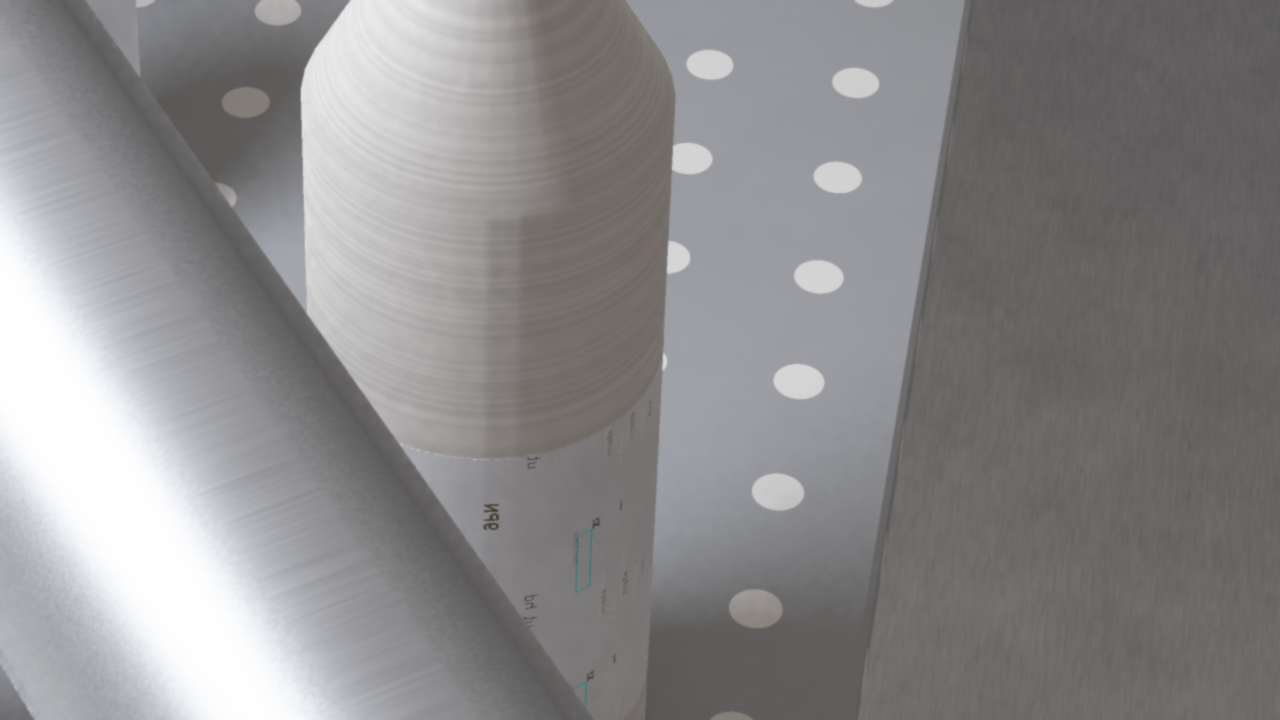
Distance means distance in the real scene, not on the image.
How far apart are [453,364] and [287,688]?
41.2cm

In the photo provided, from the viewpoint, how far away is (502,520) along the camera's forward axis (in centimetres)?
105.0

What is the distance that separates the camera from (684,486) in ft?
4.103

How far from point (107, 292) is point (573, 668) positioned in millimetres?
461

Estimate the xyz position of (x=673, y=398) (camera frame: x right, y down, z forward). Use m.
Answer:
(0.010, 0.011, 1.277)

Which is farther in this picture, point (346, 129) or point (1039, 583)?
point (1039, 583)

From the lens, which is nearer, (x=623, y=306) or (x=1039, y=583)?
(x=623, y=306)

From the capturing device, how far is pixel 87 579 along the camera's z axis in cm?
62.6

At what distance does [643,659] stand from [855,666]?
0.302ft

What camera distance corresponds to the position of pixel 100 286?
2.128 feet

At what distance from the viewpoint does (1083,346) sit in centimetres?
260.4

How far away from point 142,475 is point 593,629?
1.540 ft

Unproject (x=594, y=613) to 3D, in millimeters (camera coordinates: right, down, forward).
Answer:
(-11, 64, 1087)

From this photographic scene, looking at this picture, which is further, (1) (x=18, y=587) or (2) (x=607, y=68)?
(2) (x=607, y=68)

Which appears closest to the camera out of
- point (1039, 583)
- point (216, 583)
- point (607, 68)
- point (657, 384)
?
point (216, 583)

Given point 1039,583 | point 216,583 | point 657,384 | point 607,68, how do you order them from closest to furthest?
point 216,583, point 607,68, point 657,384, point 1039,583

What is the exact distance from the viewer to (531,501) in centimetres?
104.7

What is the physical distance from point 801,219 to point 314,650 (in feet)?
2.437

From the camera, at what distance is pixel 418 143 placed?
3.216ft

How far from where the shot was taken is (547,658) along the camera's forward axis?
2.073 feet

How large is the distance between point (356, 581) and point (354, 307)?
40.6cm

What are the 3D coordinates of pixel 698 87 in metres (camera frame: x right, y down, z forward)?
(0.019, -0.087, 1.383)

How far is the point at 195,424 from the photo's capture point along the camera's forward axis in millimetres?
632
